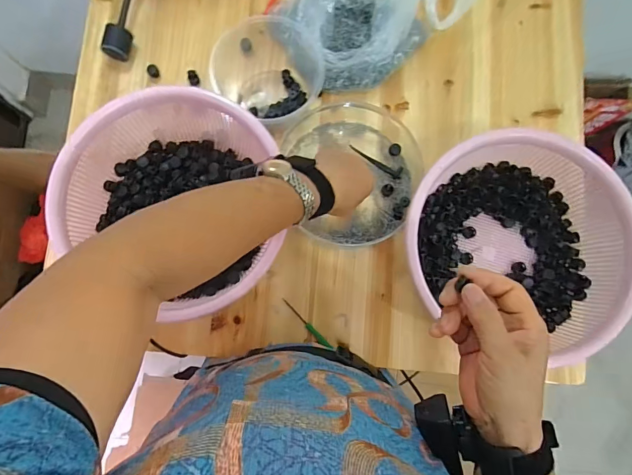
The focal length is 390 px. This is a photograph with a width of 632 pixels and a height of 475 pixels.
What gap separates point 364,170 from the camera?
46.7cm

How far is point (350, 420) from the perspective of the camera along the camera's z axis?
251mm

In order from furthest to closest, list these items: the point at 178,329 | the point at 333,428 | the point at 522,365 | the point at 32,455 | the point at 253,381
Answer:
1. the point at 178,329
2. the point at 253,381
3. the point at 522,365
4. the point at 333,428
5. the point at 32,455

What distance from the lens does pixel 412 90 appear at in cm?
60.7

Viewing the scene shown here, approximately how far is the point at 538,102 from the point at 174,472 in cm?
67.7

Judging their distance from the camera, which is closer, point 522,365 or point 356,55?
point 522,365

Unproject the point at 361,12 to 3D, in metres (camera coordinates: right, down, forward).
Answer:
(0.070, -0.343, 0.608)

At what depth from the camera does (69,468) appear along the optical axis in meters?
0.148

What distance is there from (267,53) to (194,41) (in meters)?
0.114

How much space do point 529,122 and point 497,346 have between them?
1.488ft

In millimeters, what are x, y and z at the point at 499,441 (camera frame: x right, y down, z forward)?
(140, 156, 293)

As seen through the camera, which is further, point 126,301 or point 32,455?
point 126,301

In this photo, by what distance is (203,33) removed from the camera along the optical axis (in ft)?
1.998

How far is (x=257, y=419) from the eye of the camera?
7.96 inches

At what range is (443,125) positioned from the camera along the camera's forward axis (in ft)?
1.950

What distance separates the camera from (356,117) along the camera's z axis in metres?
0.597

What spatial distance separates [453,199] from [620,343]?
1420 mm

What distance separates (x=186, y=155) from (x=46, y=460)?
45.4 centimetres

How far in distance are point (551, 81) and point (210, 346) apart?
0.652 metres

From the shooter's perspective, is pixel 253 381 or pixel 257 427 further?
pixel 253 381

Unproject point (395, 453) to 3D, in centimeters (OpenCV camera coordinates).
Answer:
(5.0, 13.8, 24.5)

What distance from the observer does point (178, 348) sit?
1.755ft

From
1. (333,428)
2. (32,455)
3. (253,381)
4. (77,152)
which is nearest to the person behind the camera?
(32,455)
